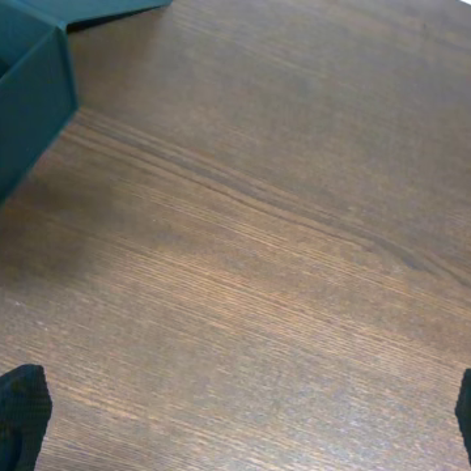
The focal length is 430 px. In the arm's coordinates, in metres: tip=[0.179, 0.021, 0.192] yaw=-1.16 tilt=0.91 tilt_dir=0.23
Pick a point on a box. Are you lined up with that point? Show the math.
Box: pixel (4, 104)
Going straight down, the gripper lands at: (181, 425)
Gap right in the picture ≈ -0.132 m
Gap up in the picture ≈ 0.181 m
Picture right, in the arm's axes = (cos(yaw), sin(yaw)) = (cos(-1.16), sin(-1.16)) = (0.399, -0.917)
Picture up, in the arm's axes = (-sin(yaw), cos(yaw)) = (0.917, 0.399)
Move = gap right × picture right + gap up × picture up = -0.132 × (0.399, -0.917) + 0.181 × (0.917, 0.399) = (0.113, 0.193) m
Goal = tip + move = (0.179, 0.021) + (0.113, 0.193) = (0.292, 0.214) m
Distance to move = √(0.113² + 0.193²) = 0.224 m
Lined up (within 0.02 m)? 0.224 ≥ 0.02, so no
